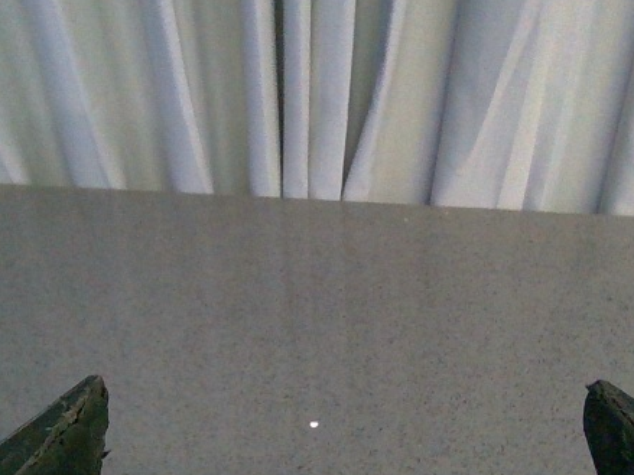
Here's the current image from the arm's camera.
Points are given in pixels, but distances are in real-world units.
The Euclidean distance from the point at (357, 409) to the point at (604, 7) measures 44.1 cm.
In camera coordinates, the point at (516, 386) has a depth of 41.7 cm.
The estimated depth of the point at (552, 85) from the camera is 58.3 cm.
